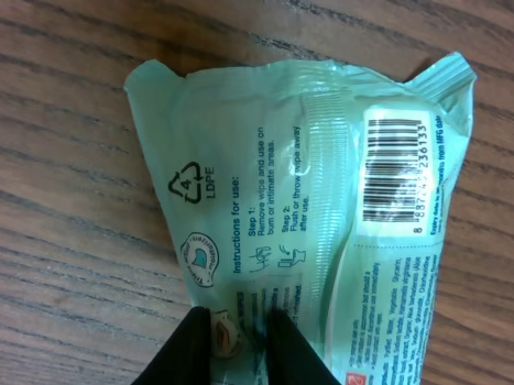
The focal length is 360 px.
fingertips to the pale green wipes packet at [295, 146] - 2 inches
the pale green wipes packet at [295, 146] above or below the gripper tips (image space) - above
